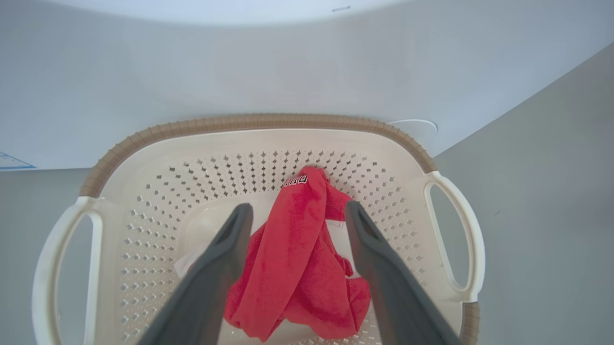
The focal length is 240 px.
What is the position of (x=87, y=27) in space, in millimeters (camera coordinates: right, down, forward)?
(-128, -86, 135)

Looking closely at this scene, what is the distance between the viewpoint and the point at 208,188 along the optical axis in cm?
30.1

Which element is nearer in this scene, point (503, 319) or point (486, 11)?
point (486, 11)

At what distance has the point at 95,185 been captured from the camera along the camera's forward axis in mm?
182

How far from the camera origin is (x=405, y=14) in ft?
0.512

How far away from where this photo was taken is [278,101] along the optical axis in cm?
22.4

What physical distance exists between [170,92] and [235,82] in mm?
54

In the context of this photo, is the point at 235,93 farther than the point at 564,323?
No

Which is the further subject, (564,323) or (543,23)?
(564,323)

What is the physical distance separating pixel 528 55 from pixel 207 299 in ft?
0.976

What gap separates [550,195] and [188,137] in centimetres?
66.0

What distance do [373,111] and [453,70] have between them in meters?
0.079

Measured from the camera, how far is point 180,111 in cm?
21.8

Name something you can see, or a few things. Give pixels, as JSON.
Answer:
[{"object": "cloth", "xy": [292, 260]}]

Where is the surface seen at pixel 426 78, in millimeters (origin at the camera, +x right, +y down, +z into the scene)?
(110, -86, 219)

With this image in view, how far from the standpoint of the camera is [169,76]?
17.8 centimetres

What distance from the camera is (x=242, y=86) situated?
200 millimetres

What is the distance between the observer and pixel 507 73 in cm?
22.5
